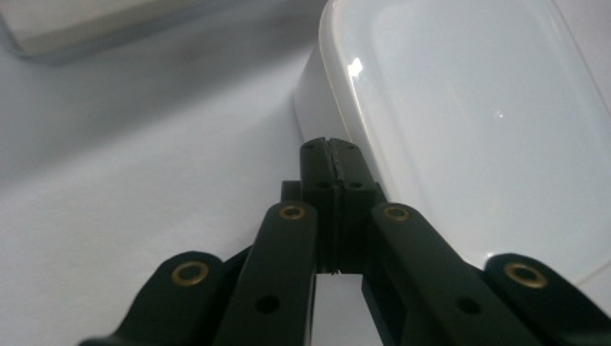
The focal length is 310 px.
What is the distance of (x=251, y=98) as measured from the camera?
152mm

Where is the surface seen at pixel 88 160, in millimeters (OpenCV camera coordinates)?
(-88, -5, 126)

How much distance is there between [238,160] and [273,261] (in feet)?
0.290

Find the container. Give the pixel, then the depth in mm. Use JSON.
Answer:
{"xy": [469, 123], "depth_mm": 172}

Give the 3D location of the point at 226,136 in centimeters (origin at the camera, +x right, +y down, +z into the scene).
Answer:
(-3.6, -1.7, 14.5)

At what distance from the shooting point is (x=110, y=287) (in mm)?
118

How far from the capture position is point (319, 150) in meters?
0.103

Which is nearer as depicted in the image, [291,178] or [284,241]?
[284,241]

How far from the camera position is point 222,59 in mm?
152

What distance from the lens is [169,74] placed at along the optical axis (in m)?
0.143

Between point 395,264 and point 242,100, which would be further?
point 242,100

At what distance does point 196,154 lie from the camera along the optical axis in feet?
0.455

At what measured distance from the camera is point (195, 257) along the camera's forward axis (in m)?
0.065

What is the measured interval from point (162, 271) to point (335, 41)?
0.299 feet

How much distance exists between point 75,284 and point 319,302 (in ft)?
0.316

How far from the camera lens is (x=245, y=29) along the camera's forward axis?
0.522ft

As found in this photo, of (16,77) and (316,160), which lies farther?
(16,77)

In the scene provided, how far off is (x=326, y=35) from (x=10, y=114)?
12.6 centimetres
